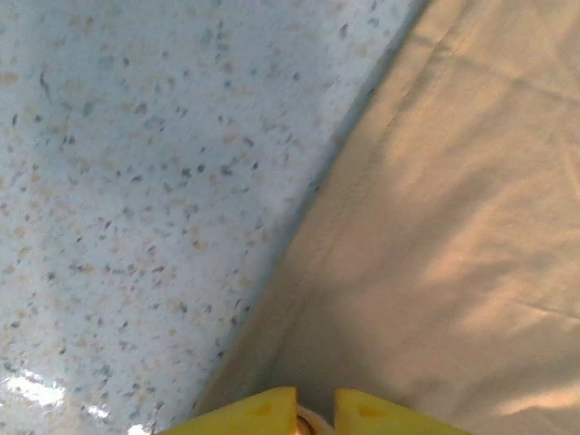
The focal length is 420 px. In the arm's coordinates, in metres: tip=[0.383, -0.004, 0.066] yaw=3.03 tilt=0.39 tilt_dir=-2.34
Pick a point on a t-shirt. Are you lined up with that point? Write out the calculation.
T-shirt: pixel (481, 236)
Spot straight below the gripper: (277, 332)
Gap right in the picture ≈ 0.077 m
Gap up in the picture ≈ 0.031 m
Picture right, in the arm's axes = (cos(yaw), sin(yaw)) = (cos(3.03), sin(3.03)) = (-0.994, 0.111)
Picture up, in the arm's axes = (-sin(yaw), cos(yaw)) = (-0.111, -0.994)
Move = gap right · picture right + gap up · picture up = 0.077 · (-0.994, 0.111) + 0.031 · (-0.111, -0.994) = (-0.080, -0.022) m
New position = tip + move = (0.383, -0.004) + (-0.080, -0.022) = (0.303, -0.026) m
Length of the move = √((-0.080)² + (-0.022)²) = 0.083 m
Lined up (within 0.02 m)? 0.083 ≥ 0.02, so no
